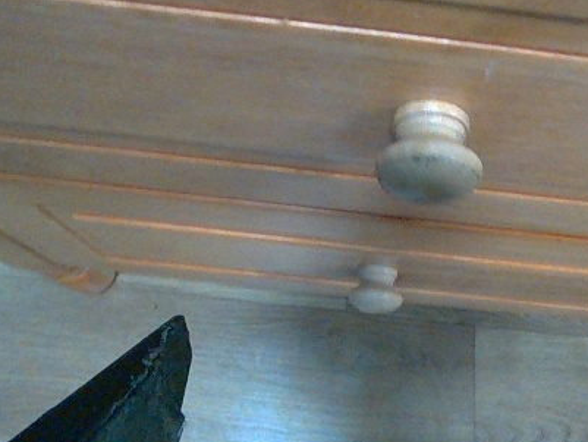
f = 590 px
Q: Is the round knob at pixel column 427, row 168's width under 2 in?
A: Yep.
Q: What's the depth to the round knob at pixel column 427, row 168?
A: The camera is 12.9 cm from the round knob at pixel column 427, row 168.
